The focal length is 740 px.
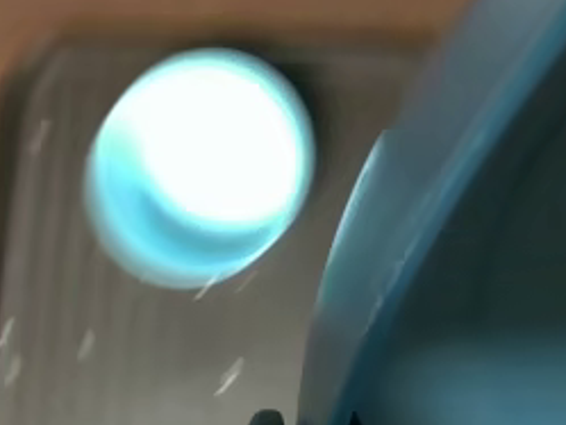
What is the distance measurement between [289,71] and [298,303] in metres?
0.140

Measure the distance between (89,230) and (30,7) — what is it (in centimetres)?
15.6

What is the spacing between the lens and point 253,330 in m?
0.440

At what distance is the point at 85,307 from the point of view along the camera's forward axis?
463mm

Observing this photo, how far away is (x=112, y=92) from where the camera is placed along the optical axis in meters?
0.470

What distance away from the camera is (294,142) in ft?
1.402

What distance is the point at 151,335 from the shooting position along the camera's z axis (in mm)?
453

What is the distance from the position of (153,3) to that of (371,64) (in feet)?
0.484

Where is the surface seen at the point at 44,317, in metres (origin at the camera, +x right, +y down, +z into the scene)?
(-0.150, 0.066, 0.468)

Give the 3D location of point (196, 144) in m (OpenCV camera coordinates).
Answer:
(-0.053, -0.042, 0.451)

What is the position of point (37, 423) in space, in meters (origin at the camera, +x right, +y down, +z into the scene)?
(-0.153, 0.132, 0.463)

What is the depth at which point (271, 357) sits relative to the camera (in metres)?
0.436

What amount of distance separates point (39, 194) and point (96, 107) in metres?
0.067

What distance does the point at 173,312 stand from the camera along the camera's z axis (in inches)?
17.75

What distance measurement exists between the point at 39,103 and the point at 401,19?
0.777 feet

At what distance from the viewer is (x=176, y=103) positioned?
43.4 cm

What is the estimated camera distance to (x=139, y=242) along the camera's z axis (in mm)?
422

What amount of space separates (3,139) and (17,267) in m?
0.083
